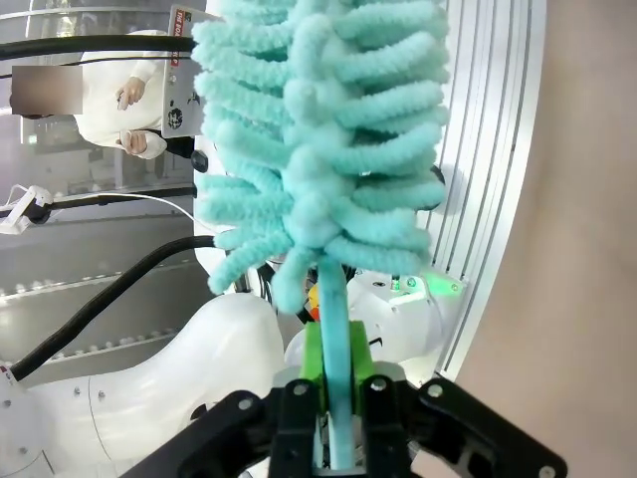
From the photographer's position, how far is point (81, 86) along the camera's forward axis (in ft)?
3.251

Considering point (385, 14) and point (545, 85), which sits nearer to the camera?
point (385, 14)

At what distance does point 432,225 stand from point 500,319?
0.249 m

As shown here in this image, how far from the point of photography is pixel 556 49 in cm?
25.4

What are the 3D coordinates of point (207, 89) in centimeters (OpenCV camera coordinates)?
(-3.1, -4.4, 9.1)

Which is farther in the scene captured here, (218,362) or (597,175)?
(218,362)

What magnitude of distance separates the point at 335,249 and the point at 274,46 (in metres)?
0.059

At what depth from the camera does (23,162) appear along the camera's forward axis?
167.2 centimetres

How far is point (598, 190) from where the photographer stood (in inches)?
9.96

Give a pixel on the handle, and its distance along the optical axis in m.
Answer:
[333, 330], 0.118 m

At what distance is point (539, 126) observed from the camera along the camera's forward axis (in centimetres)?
29.0

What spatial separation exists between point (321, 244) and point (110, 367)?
9.019ft

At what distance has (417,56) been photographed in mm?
83

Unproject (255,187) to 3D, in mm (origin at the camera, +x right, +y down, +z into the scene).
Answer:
(-19, -17, 103)

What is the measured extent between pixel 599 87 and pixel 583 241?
146mm

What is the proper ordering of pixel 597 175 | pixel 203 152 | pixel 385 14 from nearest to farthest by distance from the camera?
pixel 385 14, pixel 597 175, pixel 203 152

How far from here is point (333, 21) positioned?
81 millimetres

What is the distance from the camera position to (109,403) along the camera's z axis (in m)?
0.326
